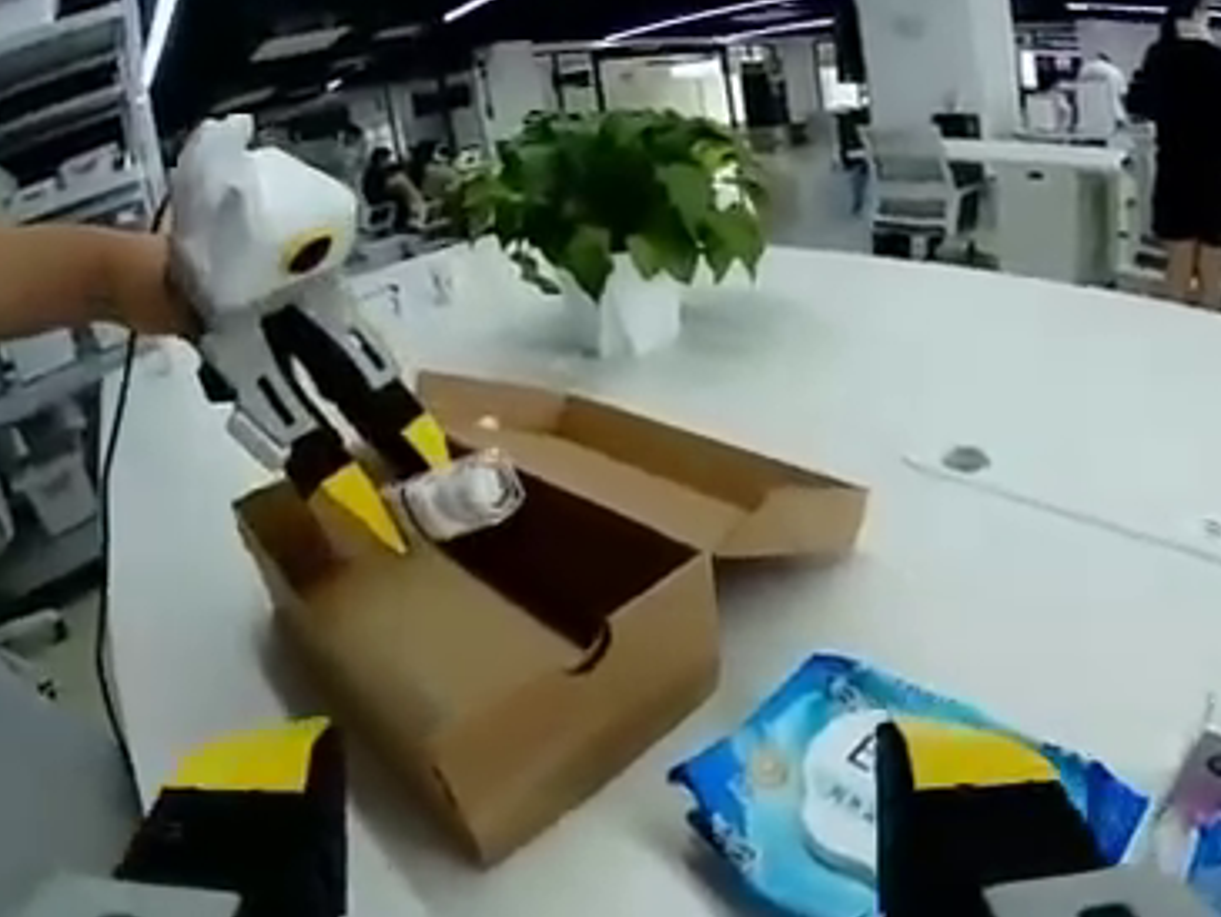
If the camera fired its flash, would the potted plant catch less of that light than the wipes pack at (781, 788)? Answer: yes
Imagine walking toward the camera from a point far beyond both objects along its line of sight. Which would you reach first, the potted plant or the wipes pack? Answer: the potted plant
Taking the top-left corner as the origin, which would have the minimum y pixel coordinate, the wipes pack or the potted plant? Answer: the potted plant
